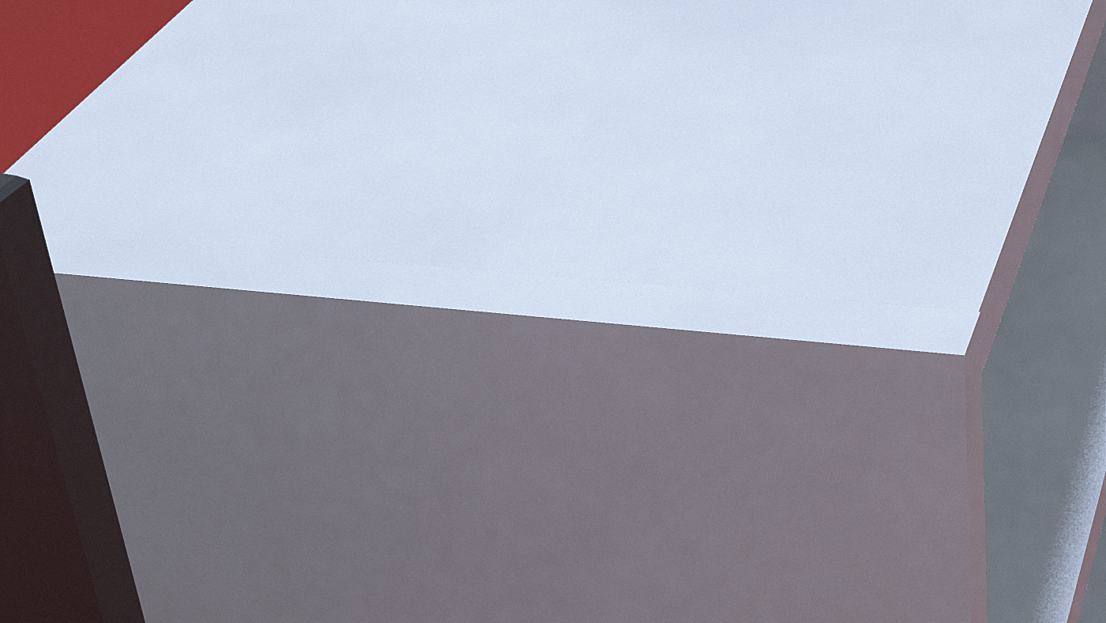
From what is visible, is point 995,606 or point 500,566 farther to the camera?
point 995,606

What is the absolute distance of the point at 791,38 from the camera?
0.555m

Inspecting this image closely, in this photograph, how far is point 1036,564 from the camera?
62.9cm

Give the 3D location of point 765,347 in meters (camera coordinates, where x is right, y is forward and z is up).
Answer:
(0.041, 0.444, -0.007)

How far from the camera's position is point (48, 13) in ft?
4.901

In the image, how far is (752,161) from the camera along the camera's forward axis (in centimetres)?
50.4

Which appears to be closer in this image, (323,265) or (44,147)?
(323,265)

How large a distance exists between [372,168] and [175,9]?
3.236 feet

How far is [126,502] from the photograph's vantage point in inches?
20.72

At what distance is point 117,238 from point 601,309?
0.117 m

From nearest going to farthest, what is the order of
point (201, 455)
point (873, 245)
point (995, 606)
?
point (873, 245) → point (201, 455) → point (995, 606)

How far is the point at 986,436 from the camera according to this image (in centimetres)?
68.2

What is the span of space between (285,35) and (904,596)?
0.226 meters

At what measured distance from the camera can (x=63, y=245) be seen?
19.95 inches

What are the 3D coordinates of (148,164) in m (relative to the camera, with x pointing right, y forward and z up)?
(-0.093, 0.537, 0.034)

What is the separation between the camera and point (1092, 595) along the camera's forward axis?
86.1cm

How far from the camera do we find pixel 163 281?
0.488 m

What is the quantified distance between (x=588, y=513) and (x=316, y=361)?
0.213 feet

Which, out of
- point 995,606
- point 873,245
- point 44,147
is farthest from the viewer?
point 995,606

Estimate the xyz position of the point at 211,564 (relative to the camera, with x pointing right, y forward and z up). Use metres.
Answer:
(-0.077, 0.528, -0.057)

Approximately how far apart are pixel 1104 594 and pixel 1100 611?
0.034ft

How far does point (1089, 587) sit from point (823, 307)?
0.453m
